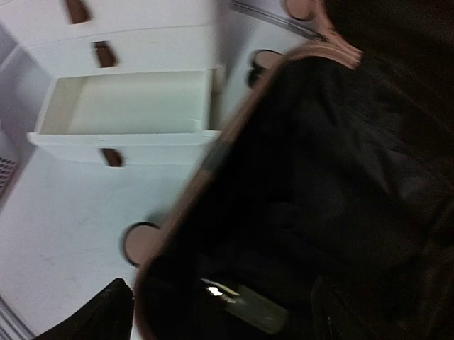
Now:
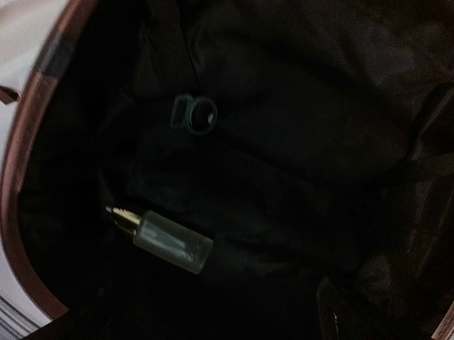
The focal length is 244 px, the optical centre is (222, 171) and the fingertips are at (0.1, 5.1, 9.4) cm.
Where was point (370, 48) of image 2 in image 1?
[400, 170]
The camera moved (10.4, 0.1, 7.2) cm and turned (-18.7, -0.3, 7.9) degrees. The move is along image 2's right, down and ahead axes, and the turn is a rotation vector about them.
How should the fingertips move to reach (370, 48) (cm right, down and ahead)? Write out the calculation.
Match in image 1: (400, 170)
Lens distortion: too large to triangulate
Estimated depth ≈ 18.8 cm
Right of the camera ≈ 14.6 cm
Down from the camera ≈ -12.1 cm
From the fingertips = (right, down, depth) − fingertips = (14.6, -12.1, 18.8) − (0.1, 5.1, 9.4) = (14.5, -17.2, 9.4) cm
Between the fingers? no
